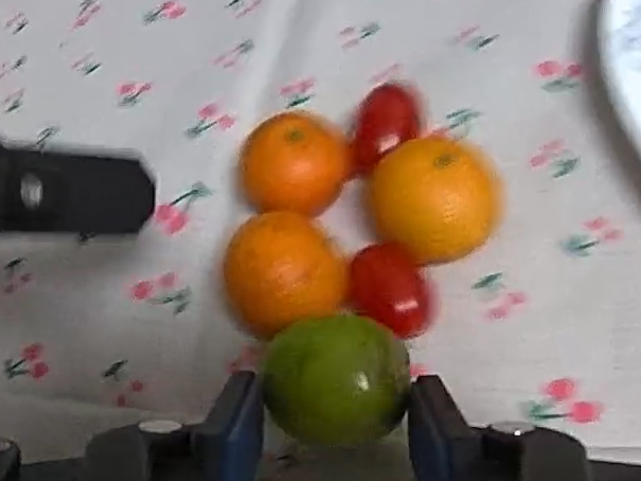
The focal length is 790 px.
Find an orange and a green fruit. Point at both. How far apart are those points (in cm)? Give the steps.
Orange: pixel (286, 271), depth ≈ 19.4 cm
Green fruit: pixel (333, 376), depth ≈ 14.0 cm
Difference in the image plane ≈ 1.8 cm
Depth difference = 19.4 − 14.0 = 5.4 cm
Distance = √(difference in the image plane² + depth difference²) = √(1.8² + 5.4²) = 5.7 cm
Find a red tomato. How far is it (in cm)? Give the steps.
Pixel: (386, 286)
Opposite edges: (361, 250), (417, 335)
Apparent span = √((417 − 361)² + (335 − 250)²) = 102 px
Real span ≈ 2.6 cm
Distance = focal length × real span ÷ apparent span = 790 × 2.6 ÷ 102 = 20.1 cm
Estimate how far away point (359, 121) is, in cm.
23.3
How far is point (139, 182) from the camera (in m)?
0.172
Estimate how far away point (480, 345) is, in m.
0.195
